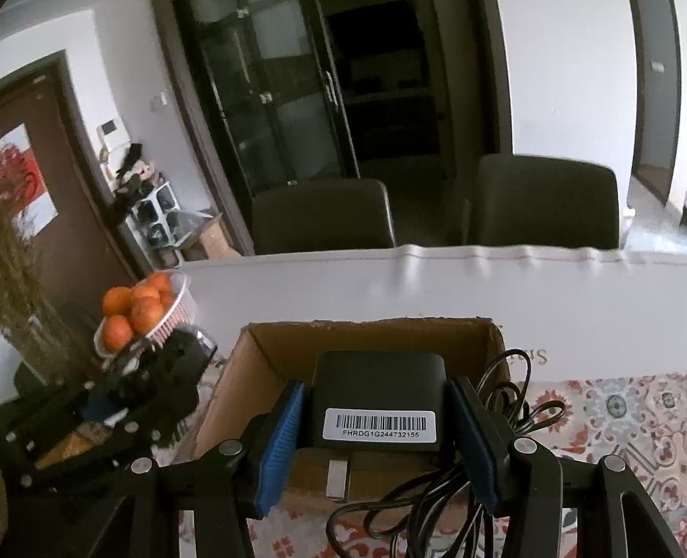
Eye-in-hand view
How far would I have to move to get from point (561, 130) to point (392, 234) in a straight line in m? About 1.00 meters
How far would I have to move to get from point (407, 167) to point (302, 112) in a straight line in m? About 1.55 meters
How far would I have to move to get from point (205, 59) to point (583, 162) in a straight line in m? About 1.75 meters
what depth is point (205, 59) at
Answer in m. About 1.29 meters
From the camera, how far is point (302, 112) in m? About 1.40 meters
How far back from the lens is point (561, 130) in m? About 0.98 meters
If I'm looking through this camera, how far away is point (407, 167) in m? About 2.73 meters
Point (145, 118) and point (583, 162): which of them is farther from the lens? Point (145, 118)
